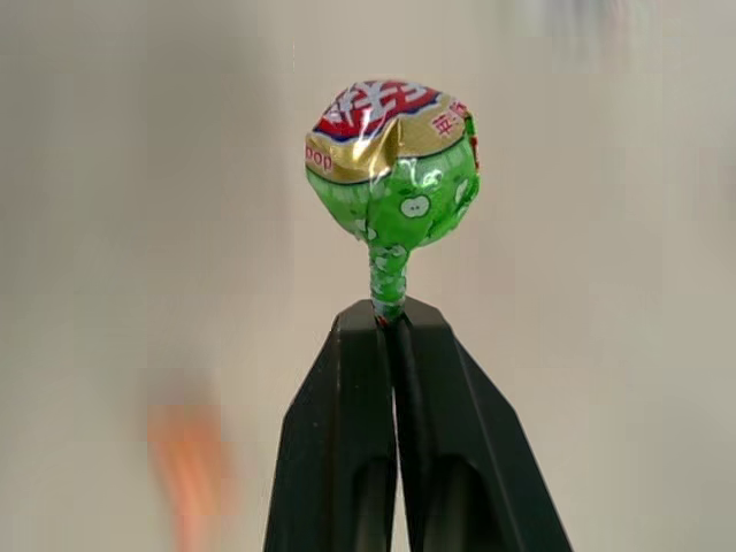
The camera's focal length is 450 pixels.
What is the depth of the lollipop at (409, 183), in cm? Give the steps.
Physical span ≈ 2.6 cm
Edges: (336, 220), (475, 151)
Span in pixels = √((475 - 336)² + (220 - 151)²) = 155 px
Depth = focal length × physical span / span in pixels = 450 × 2.6 / 155 = 7.5 cm
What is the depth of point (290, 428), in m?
0.065
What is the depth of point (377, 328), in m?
0.080
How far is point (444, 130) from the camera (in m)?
0.074
